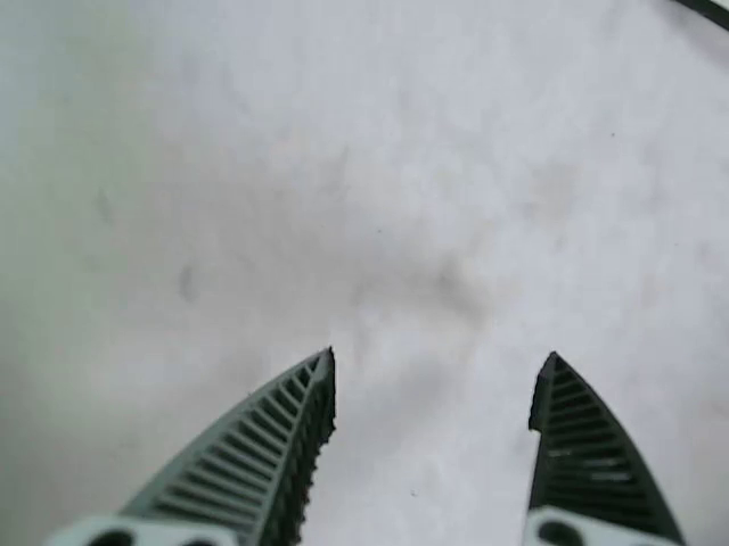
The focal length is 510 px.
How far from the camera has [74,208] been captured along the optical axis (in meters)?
0.153

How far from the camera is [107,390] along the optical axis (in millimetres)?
157

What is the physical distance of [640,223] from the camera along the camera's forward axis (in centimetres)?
14.6

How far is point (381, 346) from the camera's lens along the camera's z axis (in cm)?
15.2

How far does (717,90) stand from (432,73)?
0.079m

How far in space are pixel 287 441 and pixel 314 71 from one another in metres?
0.103

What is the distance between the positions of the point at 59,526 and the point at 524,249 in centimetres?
16.6

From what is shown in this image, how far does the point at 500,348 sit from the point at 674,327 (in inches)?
1.94

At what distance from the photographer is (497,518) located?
0.154 metres

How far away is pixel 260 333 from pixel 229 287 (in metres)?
0.017

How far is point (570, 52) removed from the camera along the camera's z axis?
143 mm

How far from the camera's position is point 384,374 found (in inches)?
6.00

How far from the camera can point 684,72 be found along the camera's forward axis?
0.142 m

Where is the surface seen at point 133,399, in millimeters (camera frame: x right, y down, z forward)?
(-70, 38, 157)

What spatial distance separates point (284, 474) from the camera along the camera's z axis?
89 mm

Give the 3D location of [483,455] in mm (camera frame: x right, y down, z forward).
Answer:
(35, 54, 153)

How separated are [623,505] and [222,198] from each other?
12.3 cm

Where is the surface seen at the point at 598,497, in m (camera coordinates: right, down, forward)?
(0.039, 0.038, 0.087)
